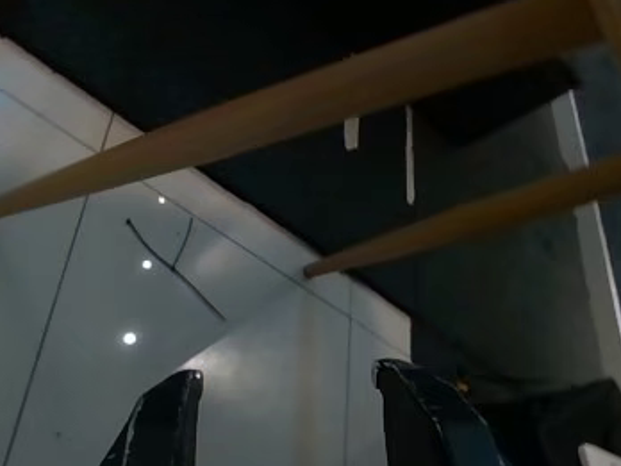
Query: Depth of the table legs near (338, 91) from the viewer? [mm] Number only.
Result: 561
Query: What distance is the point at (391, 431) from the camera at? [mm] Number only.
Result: 105
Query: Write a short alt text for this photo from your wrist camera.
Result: Gripper above tiled floor, wooden poles
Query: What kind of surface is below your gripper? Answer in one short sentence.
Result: It is a pale, glossy floor that looks tiled.
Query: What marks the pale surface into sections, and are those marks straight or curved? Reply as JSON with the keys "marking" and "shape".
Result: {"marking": "thin dark lines", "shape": "straight"}
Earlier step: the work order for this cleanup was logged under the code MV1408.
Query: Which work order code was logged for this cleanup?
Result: MV1408
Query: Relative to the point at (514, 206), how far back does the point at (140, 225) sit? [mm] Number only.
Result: 156
